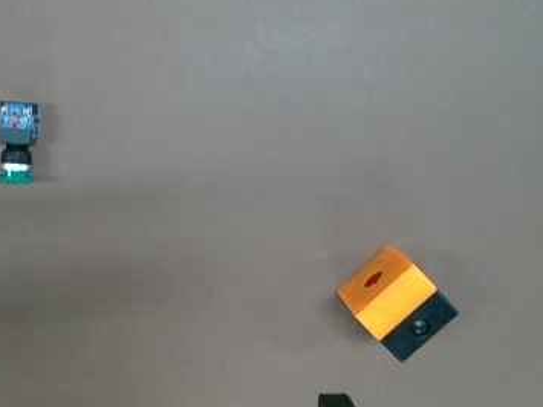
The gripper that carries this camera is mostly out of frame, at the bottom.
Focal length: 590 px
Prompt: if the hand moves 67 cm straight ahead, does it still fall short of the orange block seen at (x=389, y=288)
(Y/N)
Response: N

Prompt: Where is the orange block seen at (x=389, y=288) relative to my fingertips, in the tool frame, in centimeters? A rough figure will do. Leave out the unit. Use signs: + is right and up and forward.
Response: [+20, -7, +36]

